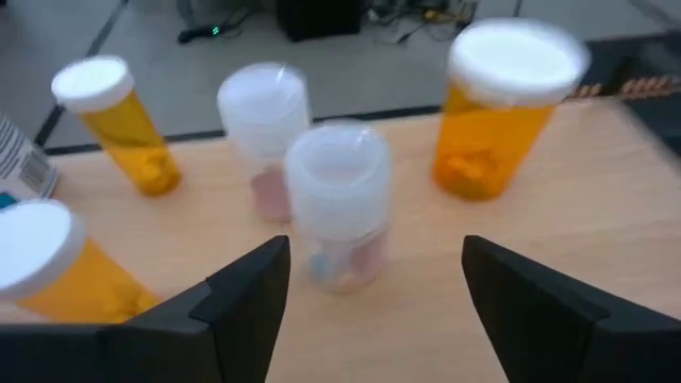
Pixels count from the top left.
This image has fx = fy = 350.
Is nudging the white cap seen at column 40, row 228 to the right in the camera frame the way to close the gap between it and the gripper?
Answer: yes
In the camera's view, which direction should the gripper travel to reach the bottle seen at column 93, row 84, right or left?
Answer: left
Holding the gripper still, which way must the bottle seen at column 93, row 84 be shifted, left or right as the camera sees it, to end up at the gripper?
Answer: right
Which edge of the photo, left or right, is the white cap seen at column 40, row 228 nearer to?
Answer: left
